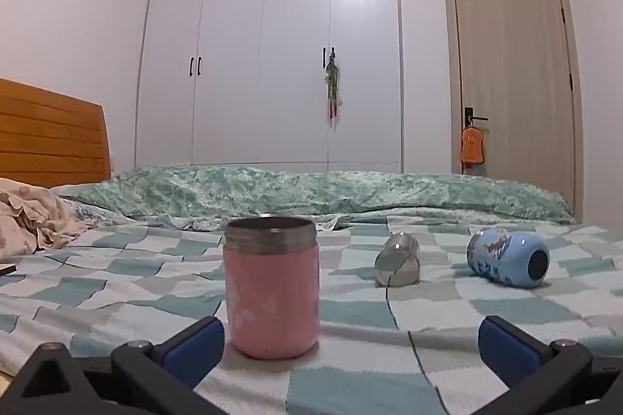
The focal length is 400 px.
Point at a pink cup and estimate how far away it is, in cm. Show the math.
Pixel: (269, 253)
Endpoints: (226, 288), (318, 287)
Size in pixels = √((318 − 226)² + (288 − 287)²) = 92 px
True size ≈ 7.7 cm
Distance from the camera = focal length × true size / size in pixels = 400 × 7.7 / 92 = 33.5 cm
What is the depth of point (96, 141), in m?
1.845
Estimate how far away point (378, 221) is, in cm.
112.3
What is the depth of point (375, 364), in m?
0.308
